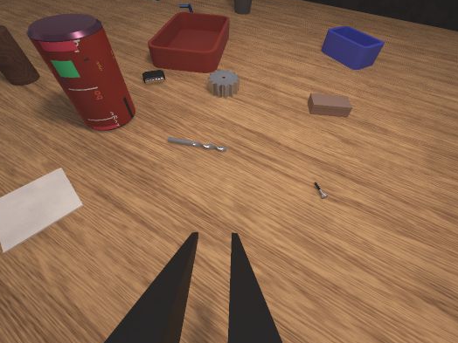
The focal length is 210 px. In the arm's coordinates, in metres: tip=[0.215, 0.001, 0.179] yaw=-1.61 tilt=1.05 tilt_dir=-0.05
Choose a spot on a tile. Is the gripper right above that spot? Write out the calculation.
Tile: at (33, 208)
Spot straight below the gripper: (218, 271)
Gap right in the image ≈ -0.184 m
Gap up in the image ≈ 0.050 m
Image right, in the arm's axes = (cos(yaw), sin(yaw)) = (cos(-1.61), sin(-1.61)) = (-0.039, -0.999)
Image up, in the arm's axes = (-sin(yaw), cos(yaw)) = (0.999, -0.039)
Move = gap right × image right + gap up × image up = -0.184 × (-0.039, -0.999) + 0.050 × (0.999, -0.039) = (0.057, 0.182) m
Goal = tip + move = (0.215, 0.001) + (0.057, 0.182) = (0.272, 0.183) m
Distance to move = √(0.057² + 0.182²) = 0.191 m
Lined up (within 0.02 m)? 0.191 ≥ 0.02, so no
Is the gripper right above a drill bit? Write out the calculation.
Drill bit: at (195, 143)
Spot straight below the gripper: (218, 271)
Gap right in the image ≈ -0.039 m
Gap up in the image ≈ 0.142 m
Image right, in the arm's axes = (cos(yaw), sin(yaw)) = (cos(-1.61), sin(-1.61)) = (-0.039, -0.999)
Image up, in the arm's axes = (-sin(yaw), cos(yaw)) = (0.999, -0.039)
Move = gap right × image right + gap up × image up = -0.039 × (-0.039, -0.999) + 0.142 × (0.999, -0.039) = (0.143, 0.033) m
Goal = tip + move = (0.215, 0.001) + (0.143, 0.033) = (0.358, 0.034) m
Distance to move = √(0.143² + 0.033²) = 0.147 m
Lined up (within 0.02 m)? 0.147 ≥ 0.02, so no
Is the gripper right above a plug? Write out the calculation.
Plug: at (154, 77)
Spot straight below the gripper: (218, 271)
Gap right in the image ≈ -0.128 m
Gap up in the image ≈ 0.285 m
Image right, in the arm's axes = (cos(yaw), sin(yaw)) = (cos(-1.61), sin(-1.61)) = (-0.039, -0.999)
Image up, in the arm's axes = (-sin(yaw), cos(yaw)) = (0.999, -0.039)
Move = gap right × image right + gap up × image up = -0.128 × (-0.039, -0.999) + 0.285 × (0.999, -0.039) = (0.290, 0.117) m
Goal = tip + move = (0.215, 0.001) + (0.290, 0.117) = (0.505, 0.118) m
Distance to move = √(0.290² + 0.117²) = 0.313 m
Lined up (within 0.02 m)? 0.313 ≥ 0.02, so no
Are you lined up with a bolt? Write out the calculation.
Bolt: at (320, 190)
Spot straight below the gripper: (218, 271)
Gap right in the image ≈ 0.108 m
Gap up in the image ≈ 0.079 m
Image right, in the arm's axes = (cos(yaw), sin(yaw)) = (cos(-1.61), sin(-1.61)) = (-0.039, -0.999)
Image up, in the arm's axes = (-sin(yaw), cos(yaw)) = (0.999, -0.039)
Move = gap right × image right + gap up × image up = 0.108 × (-0.039, -0.999) + 0.079 × (0.999, -0.039) = (0.075, -0.111) m
Goal = tip + move = (0.215, 0.001) + (0.075, -0.111) = (0.290, -0.110) m
Distance to move = √(0.075² + (-0.111)²) = 0.134 m
Lined up (within 0.02 m)? 0.134 ≥ 0.02, so no
